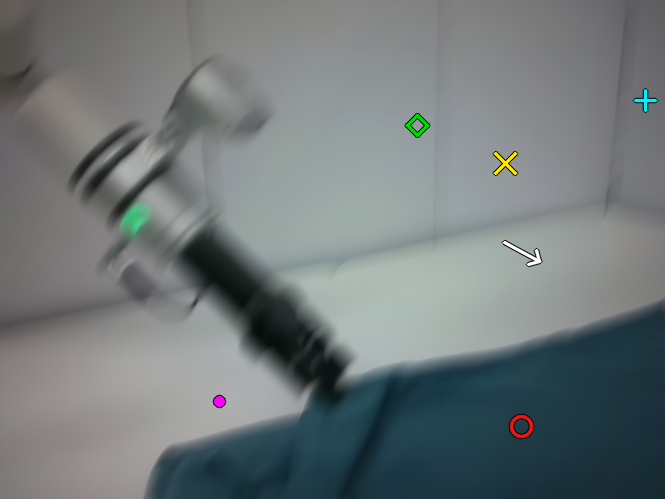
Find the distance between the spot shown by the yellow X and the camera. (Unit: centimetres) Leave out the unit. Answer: 111.2
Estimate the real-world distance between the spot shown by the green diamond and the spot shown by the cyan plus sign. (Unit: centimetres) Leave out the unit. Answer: 45.2
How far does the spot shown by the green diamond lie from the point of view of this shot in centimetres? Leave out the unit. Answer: 100.4
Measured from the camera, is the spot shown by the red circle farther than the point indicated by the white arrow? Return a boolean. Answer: False
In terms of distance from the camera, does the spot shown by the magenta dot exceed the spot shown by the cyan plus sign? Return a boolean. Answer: False
